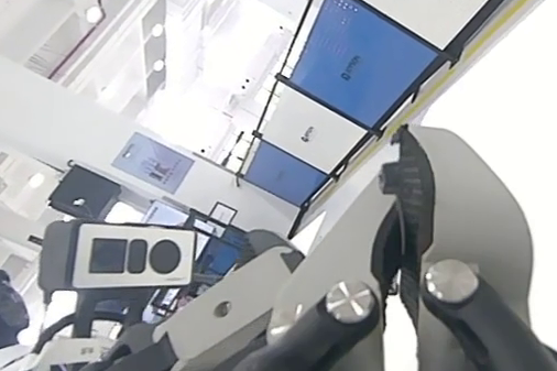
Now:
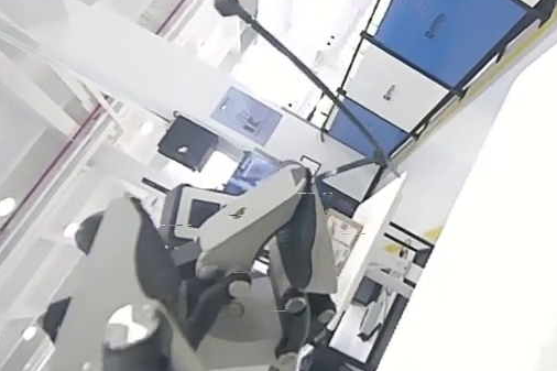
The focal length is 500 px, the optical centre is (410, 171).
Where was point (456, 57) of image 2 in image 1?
[372, 98]
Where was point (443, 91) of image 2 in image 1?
[361, 132]
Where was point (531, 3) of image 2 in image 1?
[440, 47]
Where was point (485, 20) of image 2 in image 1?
[399, 62]
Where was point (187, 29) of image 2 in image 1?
[85, 73]
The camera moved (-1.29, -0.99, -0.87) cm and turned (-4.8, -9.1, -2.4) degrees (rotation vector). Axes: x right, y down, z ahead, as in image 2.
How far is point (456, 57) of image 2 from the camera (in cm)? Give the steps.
Match in image 1: (372, 98)
Lens distortion: small
Without the rotation = (372, 98) rotated by (4.8, 9.1, 2.4) degrees = (456, 55)
Disparity in y = 55 - 57 = -2 px, too small to triangulate
Depth by eye ≈ 408.1 cm
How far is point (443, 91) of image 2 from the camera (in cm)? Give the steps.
Match in image 1: (361, 132)
Lens distortion: small
Without the rotation = (361, 132) rotated by (4.8, 9.1, 2.4) degrees = (443, 89)
Disparity in y = 89 - 91 = -2 px, too small to triangulate
Depth by eye ≈ 458.7 cm
